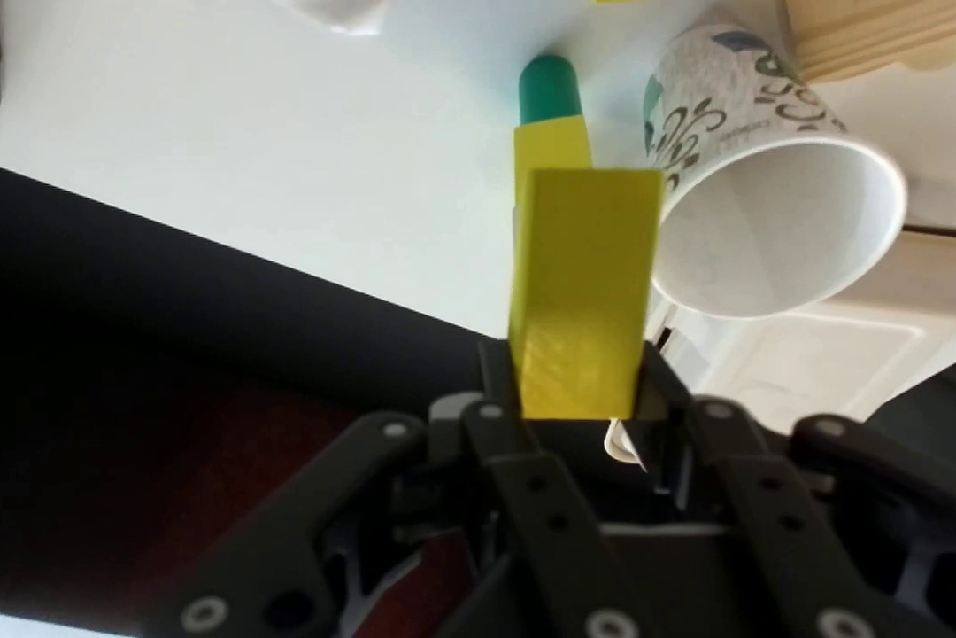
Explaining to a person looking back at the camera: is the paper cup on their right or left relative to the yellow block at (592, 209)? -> left
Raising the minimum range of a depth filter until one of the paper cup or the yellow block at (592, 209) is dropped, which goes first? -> the yellow block
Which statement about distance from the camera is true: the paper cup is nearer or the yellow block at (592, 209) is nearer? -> the yellow block is nearer
